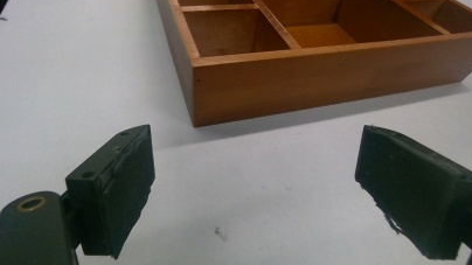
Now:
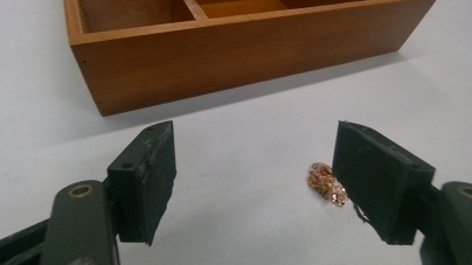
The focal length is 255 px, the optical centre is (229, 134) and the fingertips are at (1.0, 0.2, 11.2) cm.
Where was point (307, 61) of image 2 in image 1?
[376, 88]
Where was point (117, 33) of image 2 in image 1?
[228, 58]
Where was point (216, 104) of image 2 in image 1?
[292, 123]
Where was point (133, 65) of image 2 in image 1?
[234, 86]
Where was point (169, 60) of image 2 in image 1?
[263, 82]
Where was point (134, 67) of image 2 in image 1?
[234, 87]
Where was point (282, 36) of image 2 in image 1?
[360, 66]
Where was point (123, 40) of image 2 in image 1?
[233, 64]
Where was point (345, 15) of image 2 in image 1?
[420, 49]
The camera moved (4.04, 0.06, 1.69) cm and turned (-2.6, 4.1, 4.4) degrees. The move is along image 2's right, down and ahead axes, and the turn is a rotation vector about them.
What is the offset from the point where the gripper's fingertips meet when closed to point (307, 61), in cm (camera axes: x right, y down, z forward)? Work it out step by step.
Match in image 1: (376, 88)
Lens distortion: small
With the camera's turn undone = (376, 88) rotated by (2.6, -4.1, -4.4) degrees = (350, 68)
Shift in x = 350 - 307 = 43 px
Pixels from centre = 350 - 229 = 121 px
Depth = (focal length * move right - pixels from centre * move ahead) / shift = (255 * 4.04 - 121 * 1.69) / 43 = (1030.2 - 204.49) / 43 = 825.71 / 43 = 19.2 cm
Right of the camera ≈ 6.0 cm
Down from the camera ≈ -5.6 cm
From the fingertips = (right, down, depth) - fingertips = (6.0, -5.6, 19.2) - (1.0, 0.2, 11.2) = (5.0, -5.8, 8.0) cm
Between the fingers? no
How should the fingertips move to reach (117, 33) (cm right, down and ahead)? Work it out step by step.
Match in image 1: (228, 58)
Lens distortion: small
With the camera's turn undone = (228, 58) rotated by (2.6, -4.1, -4.4) degrees = (203, 46)
Shift in x = 203 - 117 = 86 px
Pixels from centre = 203 - 229 = -26 px
Depth = (focal length * move right - pixels from centre * move ahead) / shift = (255 * 4.04 - (-26) * 1.69) / 86 = (1030.2 - (-43.94)) / 86 = 1074.14 / 86 = 12.5 cm
Right of the camera = (x - centre x) * depth / focal length = (117 - 229) * 12.5 / 255 = -5.5 cm
Down from the camera = (y - centre y) * depth / focal length = (33 - 134) * 12.5 / 255 = -5.0 cm
From the fingertips = (right, down, depth) - fingertips = (-5.5, -5.0, 12.5) - (1.0, 0.2, 11.2) = (-6.5, -5.2, 1.3) cm
Between the fingers? no
